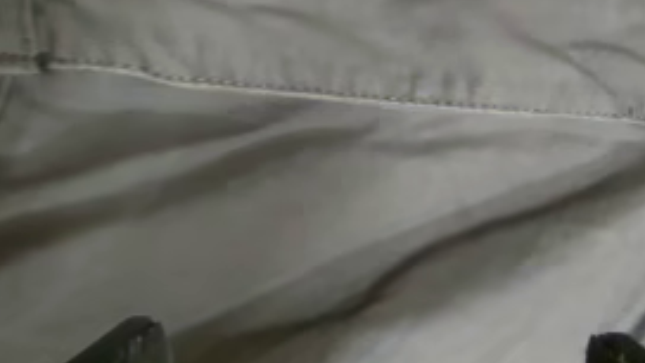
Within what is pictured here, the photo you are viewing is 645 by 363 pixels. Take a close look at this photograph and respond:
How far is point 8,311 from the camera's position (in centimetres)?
19.8

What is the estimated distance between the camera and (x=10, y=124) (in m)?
0.182

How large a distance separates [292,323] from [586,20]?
115 mm

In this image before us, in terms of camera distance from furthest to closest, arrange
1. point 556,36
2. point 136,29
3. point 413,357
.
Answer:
1. point 413,357
2. point 556,36
3. point 136,29

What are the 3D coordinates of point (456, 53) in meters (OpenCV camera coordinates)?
(0.035, -0.034, 0.198)

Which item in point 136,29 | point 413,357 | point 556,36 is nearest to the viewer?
point 136,29

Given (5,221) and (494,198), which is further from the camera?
(494,198)

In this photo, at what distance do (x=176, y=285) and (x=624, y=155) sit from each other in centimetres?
13.0

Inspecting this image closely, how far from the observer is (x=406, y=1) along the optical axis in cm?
19.0

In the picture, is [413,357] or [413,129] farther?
[413,357]

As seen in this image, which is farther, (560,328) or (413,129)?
(560,328)

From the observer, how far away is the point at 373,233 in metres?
0.211

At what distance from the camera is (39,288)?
197 mm

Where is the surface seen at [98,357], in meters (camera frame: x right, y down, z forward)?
(-0.023, 0.018, 0.085)

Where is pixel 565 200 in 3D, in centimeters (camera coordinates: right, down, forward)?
(7.0, 0.5, 22.0)

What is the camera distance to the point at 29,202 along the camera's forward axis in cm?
18.9

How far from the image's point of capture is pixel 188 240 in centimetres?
20.1

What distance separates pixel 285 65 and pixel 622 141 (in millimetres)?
101

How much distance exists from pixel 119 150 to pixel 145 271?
0.107ft

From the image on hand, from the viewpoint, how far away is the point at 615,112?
214 mm

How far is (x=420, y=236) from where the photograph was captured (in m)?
0.214

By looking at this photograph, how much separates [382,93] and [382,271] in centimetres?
5.0

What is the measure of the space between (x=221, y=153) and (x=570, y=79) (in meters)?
0.097
